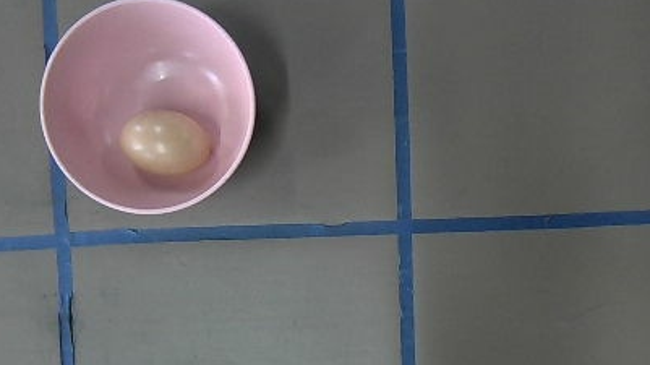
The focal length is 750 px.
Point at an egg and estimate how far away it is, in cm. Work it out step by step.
Position in the image: (166, 140)
Opposite edges: (120, 145), (211, 145)
Apparent size = 211 − 120 = 91 px
True size ≈ 6.0 cm
Depth = focal length × true size ÷ apparent size = 750 × 6.0 ÷ 91 = 49.5 cm
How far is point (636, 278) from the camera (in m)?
0.522
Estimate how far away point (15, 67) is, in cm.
52.2
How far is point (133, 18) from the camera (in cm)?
47.6
